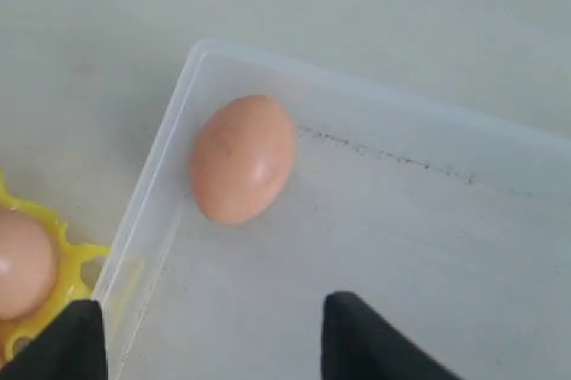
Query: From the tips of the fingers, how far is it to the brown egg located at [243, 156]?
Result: 0.126 m
